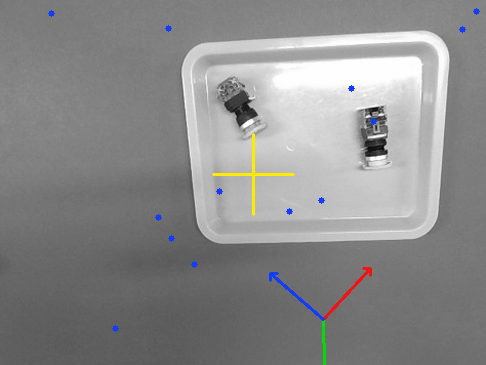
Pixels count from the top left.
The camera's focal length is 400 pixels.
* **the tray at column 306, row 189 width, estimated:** 32.9cm
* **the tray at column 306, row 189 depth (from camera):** 56.2cm
